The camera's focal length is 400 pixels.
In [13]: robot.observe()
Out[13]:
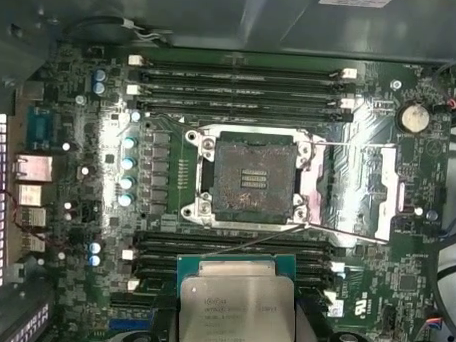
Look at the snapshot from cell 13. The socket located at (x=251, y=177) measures 0.088 m across.
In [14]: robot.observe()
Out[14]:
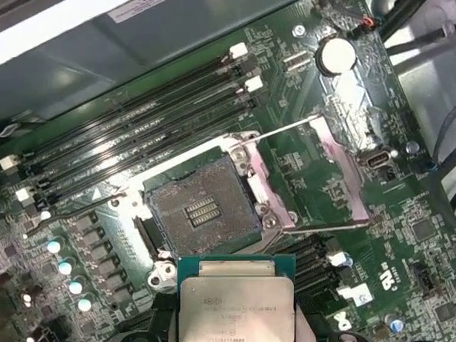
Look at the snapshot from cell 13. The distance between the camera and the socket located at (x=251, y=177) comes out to 0.290 m.
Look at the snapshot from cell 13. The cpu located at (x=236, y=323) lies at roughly 0.143 m from the camera.
